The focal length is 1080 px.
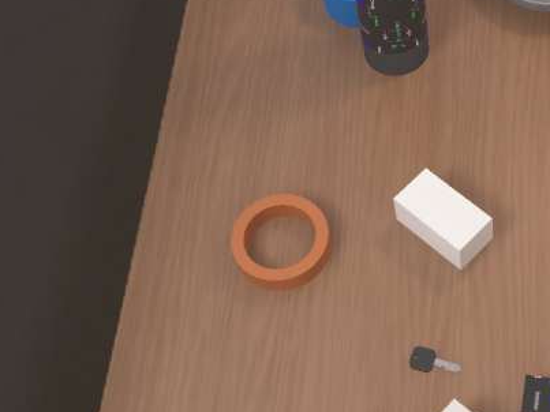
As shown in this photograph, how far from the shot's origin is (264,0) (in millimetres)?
1330

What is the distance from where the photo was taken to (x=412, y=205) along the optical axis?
110.0 cm

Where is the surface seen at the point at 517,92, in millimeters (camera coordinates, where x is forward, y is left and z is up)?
(1200, -273, 129)

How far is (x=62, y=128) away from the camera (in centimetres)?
127.6

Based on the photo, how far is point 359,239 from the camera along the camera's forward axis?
44.92 inches

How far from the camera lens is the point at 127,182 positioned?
1.487 m

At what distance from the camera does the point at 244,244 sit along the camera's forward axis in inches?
45.06

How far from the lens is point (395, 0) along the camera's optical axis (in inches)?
44.47

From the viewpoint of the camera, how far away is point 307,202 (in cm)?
114.7

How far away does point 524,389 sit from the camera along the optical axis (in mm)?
1008
